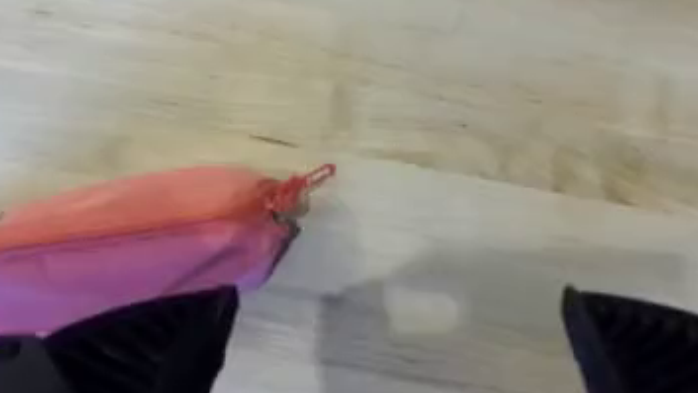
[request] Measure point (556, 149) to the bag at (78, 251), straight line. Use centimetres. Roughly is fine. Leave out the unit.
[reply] 29
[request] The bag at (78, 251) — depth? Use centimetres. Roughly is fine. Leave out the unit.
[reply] 39
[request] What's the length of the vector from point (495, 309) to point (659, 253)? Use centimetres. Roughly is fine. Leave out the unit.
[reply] 11
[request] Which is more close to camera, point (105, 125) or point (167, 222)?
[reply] point (167, 222)
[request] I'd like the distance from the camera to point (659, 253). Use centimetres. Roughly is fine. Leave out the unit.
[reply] 45
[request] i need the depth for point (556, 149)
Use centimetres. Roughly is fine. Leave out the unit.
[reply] 46
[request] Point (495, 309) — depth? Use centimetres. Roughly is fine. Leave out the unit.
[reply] 45
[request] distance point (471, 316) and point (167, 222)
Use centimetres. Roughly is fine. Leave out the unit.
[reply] 19
